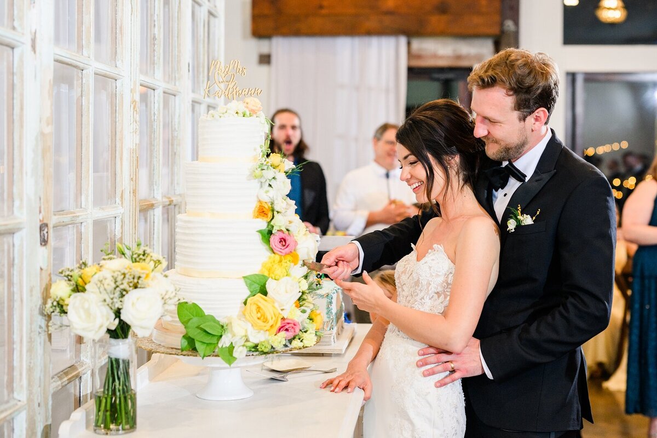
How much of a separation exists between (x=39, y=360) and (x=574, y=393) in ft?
4.54

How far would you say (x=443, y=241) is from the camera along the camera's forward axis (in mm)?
2021

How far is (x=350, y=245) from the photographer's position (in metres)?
2.31

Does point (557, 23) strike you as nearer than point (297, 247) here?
No

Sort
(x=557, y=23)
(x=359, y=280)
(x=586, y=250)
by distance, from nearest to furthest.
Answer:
(x=586, y=250)
(x=359, y=280)
(x=557, y=23)

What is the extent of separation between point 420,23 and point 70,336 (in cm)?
489

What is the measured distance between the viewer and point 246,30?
637 cm

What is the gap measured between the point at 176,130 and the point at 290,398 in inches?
48.3

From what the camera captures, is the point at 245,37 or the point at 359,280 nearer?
the point at 359,280

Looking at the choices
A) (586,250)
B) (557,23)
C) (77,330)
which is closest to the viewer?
(77,330)

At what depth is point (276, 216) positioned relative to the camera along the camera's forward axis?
187 cm

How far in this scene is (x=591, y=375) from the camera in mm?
5285

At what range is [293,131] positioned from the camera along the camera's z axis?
15.4 feet

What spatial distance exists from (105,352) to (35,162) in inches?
18.0

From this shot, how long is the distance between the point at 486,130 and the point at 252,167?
654mm

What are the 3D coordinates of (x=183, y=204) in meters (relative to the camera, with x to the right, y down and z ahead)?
(-0.59, -0.06, 2.79)

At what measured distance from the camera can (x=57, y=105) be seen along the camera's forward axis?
1680 mm

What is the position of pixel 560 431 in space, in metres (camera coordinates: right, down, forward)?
(0.63, 0.58, 1.88)

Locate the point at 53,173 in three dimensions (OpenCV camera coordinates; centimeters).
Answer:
(-66, -11, 166)

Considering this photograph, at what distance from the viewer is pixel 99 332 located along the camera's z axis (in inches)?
58.0

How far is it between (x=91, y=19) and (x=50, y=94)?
38 cm

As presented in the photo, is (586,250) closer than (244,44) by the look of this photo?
Yes

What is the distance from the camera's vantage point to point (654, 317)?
396cm
